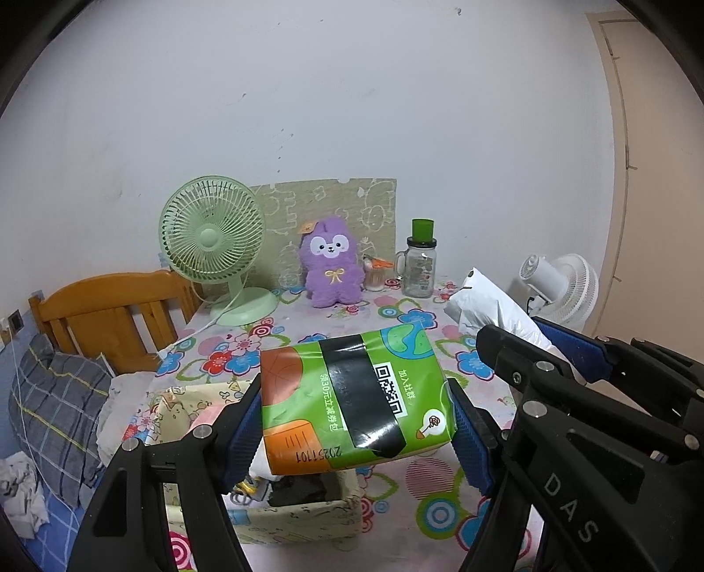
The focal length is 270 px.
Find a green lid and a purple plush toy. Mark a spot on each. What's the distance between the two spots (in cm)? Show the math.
Green lid: at (422, 230), depth ≈ 59.2 cm
Purple plush toy: at (332, 266), depth ≈ 60.9 cm
Offset across the image ≈ 22.2 cm
Depth offset = 60.9 - 59.2 = 1.7 cm
Straight-line distance = √(offset across the image² + depth offset²) = √(22.2² + 1.7²) = 22.3 cm
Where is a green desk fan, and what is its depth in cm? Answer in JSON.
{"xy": [214, 238], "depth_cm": 42.9}
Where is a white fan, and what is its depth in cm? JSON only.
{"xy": [561, 286], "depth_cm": 66.2}
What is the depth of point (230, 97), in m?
0.475
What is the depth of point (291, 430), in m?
0.088
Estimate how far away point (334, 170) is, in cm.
62.2
